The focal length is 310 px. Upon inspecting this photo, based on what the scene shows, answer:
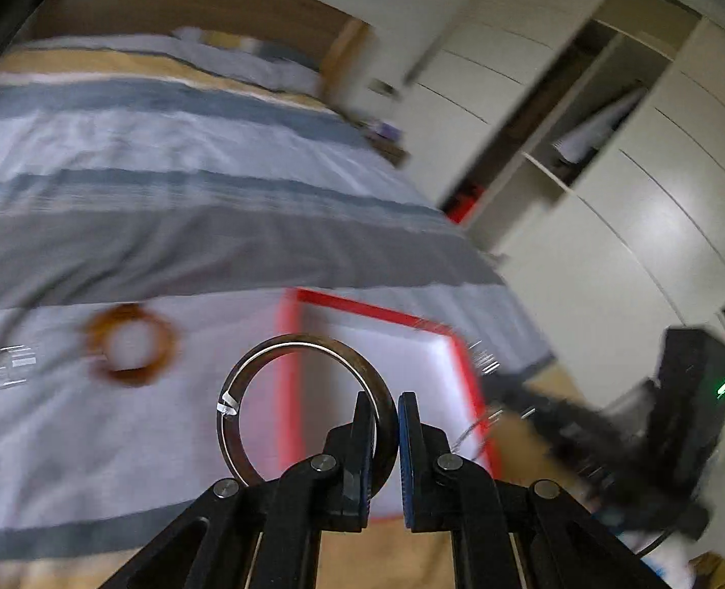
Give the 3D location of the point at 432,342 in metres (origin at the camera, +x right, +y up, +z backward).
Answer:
(0.087, -0.060, -0.381)

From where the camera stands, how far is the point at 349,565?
169 millimetres

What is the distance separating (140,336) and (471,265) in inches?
23.59

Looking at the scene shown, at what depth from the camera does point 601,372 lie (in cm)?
94.4

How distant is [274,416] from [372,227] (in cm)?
38.6

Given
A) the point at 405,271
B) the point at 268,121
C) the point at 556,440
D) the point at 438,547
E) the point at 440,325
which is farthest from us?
the point at 268,121

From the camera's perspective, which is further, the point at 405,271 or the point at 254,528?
the point at 405,271

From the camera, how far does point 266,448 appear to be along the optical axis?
0.702ft

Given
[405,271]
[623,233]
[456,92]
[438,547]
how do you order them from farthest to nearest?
[456,92] → [623,233] → [405,271] → [438,547]

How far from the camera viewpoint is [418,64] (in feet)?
5.21

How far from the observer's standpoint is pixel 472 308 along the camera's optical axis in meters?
0.51

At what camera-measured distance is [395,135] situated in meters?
1.71

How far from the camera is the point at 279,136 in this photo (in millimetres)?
676

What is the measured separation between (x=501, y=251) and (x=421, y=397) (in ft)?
5.74

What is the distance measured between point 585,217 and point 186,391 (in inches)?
52.75

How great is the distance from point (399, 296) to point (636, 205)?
1.10 meters

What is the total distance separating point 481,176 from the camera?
158.9 centimetres

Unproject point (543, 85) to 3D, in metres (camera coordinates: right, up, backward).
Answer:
(0.843, 1.044, -1.084)

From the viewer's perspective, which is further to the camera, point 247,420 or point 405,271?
point 405,271

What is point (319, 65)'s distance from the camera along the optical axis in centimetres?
133.5

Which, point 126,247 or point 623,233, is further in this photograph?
point 623,233

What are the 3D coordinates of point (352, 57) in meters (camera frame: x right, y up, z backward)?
(-0.084, 1.357, -1.420)

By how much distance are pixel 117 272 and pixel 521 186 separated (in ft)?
5.66
